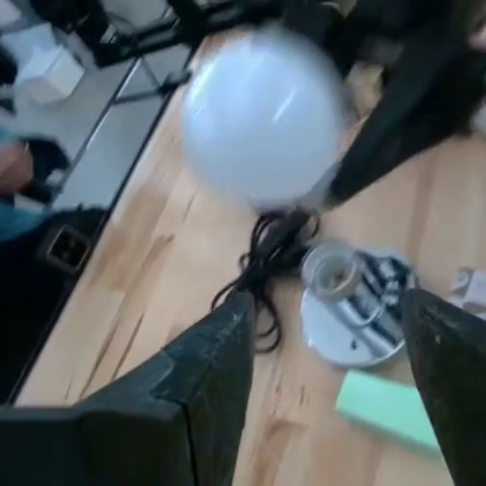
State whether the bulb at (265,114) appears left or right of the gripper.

left

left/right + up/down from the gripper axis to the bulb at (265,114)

left: 1.9 cm / up: 4.4 cm

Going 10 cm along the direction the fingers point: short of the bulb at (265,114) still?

no

